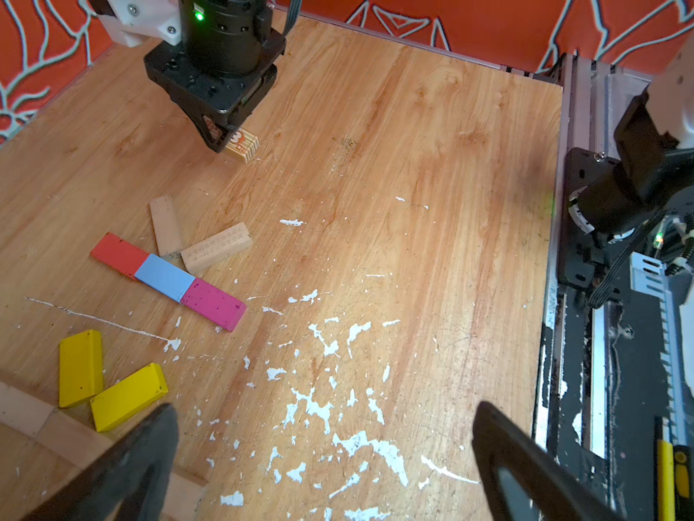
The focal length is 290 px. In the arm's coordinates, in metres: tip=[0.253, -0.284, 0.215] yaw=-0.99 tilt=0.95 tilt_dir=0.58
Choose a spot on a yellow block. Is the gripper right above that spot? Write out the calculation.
Yellow block: pixel (80, 367)
Going straight down, the gripper lands at: (325, 415)
Offset right in the image ≈ -0.230 m
Offset up in the image ≈ 0.039 m
Image right, in the arm's axes = (cos(yaw), sin(yaw)) = (cos(-0.99), sin(-0.99)) = (0.549, -0.836)
Image up, in the arm's axes = (-sin(yaw), cos(yaw)) = (0.836, 0.549)
Move = offset right × image right + offset up × image up = -0.230 × (0.549, -0.836) + 0.039 × (0.836, 0.549) = (-0.094, 0.214) m
Goal = tip + move = (0.253, -0.284) + (-0.094, 0.214) = (0.159, -0.070) m
Distance to move = √((-0.094)² + 0.214²) = 0.234 m
Lined up (within 0.02 m)? 0.234 ≥ 0.02, so no
